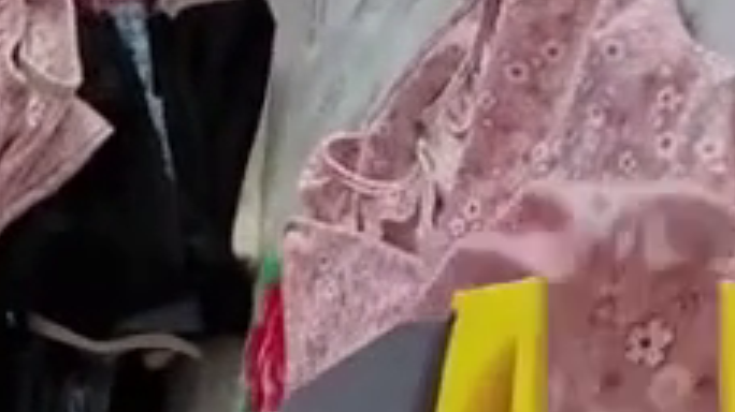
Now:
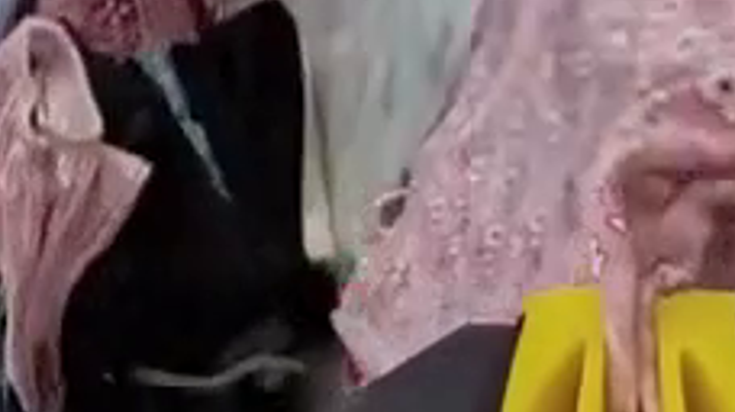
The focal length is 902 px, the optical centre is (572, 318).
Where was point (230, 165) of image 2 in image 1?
[180, 145]
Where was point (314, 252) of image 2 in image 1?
[240, 248]
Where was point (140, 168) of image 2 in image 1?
[102, 127]
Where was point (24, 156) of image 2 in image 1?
out of view
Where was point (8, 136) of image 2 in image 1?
out of view
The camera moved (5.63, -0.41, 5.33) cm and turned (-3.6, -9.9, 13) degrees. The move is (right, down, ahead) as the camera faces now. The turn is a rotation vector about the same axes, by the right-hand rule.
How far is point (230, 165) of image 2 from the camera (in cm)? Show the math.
In image 1: (180, 145)
Lens distortion: too large to triangulate
Depth by eye ≈ 80.0 cm
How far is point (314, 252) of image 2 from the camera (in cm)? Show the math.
In image 1: (240, 248)
Lens distortion: too large to triangulate
Depth by eye ≈ 81.4 cm
